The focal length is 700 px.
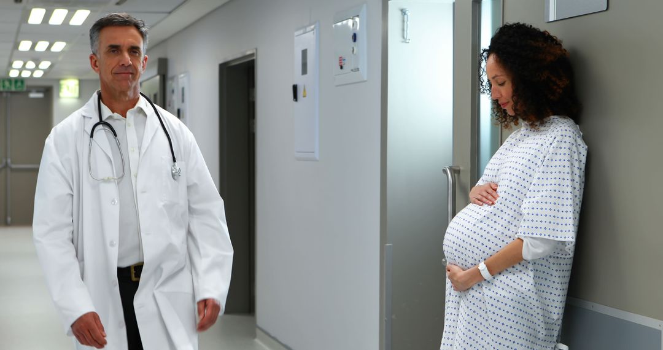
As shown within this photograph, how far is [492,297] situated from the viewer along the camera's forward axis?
6.79 feet

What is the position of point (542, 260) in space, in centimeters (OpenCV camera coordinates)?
(61, 25, 202)

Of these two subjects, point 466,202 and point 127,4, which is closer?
point 466,202

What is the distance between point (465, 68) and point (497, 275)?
887mm

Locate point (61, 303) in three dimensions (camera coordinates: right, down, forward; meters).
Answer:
(-0.73, 0.35, 1.90)

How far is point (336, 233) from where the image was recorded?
3.92 m

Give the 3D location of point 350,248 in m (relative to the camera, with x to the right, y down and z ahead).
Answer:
(0.10, 0.39, 3.74)

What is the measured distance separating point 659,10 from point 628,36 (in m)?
0.11

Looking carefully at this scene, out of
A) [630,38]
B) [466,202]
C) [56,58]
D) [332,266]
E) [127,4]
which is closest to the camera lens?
[630,38]

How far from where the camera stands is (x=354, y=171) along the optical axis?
3.68 meters

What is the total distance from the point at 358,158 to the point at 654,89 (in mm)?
1976

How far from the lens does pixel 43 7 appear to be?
19.5 ft

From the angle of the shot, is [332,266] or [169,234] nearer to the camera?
[169,234]

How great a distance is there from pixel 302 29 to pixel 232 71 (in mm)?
1748

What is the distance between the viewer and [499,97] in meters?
2.13

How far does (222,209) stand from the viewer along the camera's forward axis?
87.3 inches

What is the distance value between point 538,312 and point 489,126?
0.81 m

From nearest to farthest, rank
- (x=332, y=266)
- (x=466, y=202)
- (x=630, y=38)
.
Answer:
(x=630, y=38)
(x=466, y=202)
(x=332, y=266)

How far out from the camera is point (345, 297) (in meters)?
3.79

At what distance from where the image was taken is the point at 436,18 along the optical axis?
3.20m

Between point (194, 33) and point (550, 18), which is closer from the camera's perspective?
point (550, 18)

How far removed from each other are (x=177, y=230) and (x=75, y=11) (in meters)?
4.75

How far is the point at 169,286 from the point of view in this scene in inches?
81.6
